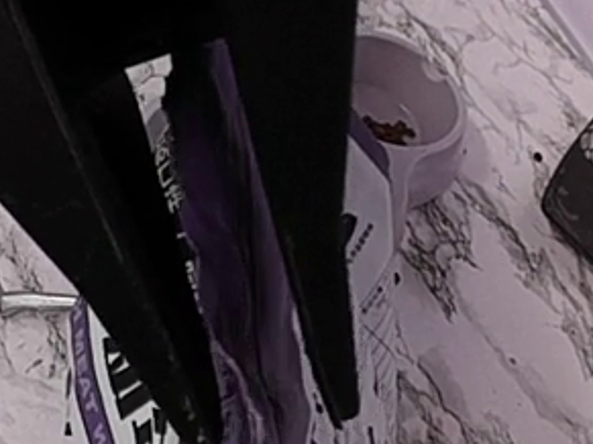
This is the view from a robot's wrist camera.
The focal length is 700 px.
(1) Compute the depth of the spot at pixel (404, 286) in camera coordinates. Report lengths in cm. Roughly is fine. Format: JSON
Solution: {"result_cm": 50}
(2) What is the distance between the camera and the spot at pixel (530, 123) in cm? Roughly is fine. Format: JSON
Solution: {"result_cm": 65}
(3) the depth at the spot at pixel (573, 347) in cm? Roughly is fine. Format: JSON
Solution: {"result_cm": 51}
(4) What's the additional depth of the spot at pixel (553, 108) compared with the spot at pixel (492, 231) in cm? Roughly is fine. Format: JSON
Solution: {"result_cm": 12}
